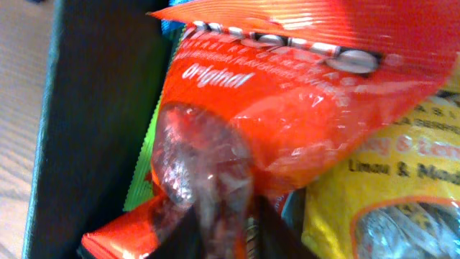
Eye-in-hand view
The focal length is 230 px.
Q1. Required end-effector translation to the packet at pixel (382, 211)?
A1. Right by 5.7 centimetres, up by 0.8 centimetres, back by 0.7 centimetres.

